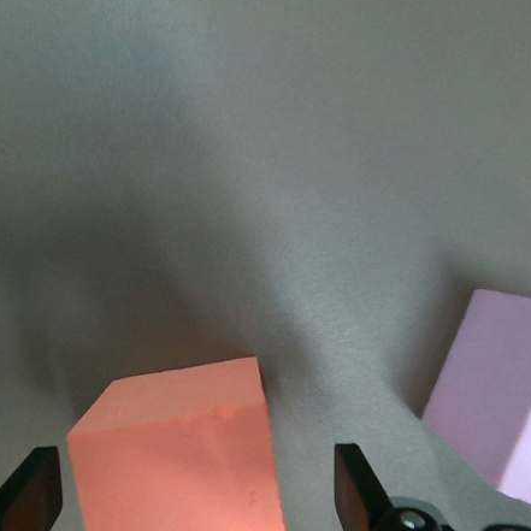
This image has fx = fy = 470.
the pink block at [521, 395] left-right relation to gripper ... Right.
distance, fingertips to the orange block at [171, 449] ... 0.03 meters.
